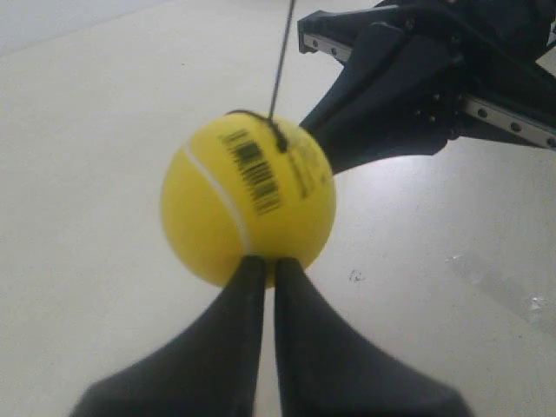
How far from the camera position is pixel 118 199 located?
1.114 feet

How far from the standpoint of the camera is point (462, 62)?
0.561ft

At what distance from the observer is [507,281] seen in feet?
1.03

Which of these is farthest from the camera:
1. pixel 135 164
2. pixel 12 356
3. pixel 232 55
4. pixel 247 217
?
pixel 232 55

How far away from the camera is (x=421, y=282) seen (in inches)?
11.98

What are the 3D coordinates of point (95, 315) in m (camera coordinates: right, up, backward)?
(-0.108, -0.075, -0.257)

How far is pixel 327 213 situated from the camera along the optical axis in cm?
13.1

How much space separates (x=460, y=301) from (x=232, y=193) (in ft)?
0.78

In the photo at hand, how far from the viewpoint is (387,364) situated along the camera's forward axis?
0.06 meters

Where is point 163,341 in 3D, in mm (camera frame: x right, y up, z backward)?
(-65, -88, -249)

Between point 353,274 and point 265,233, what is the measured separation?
198 mm

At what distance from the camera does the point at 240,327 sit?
0.08 m

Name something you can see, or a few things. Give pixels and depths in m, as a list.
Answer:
- yellow tennis ball [217, 208]: 0.120 m

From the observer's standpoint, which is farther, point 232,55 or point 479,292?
point 232,55

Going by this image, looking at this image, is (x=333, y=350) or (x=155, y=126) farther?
(x=155, y=126)

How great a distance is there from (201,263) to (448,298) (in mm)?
225

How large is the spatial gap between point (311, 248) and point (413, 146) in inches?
3.43

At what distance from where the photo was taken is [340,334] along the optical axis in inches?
2.88
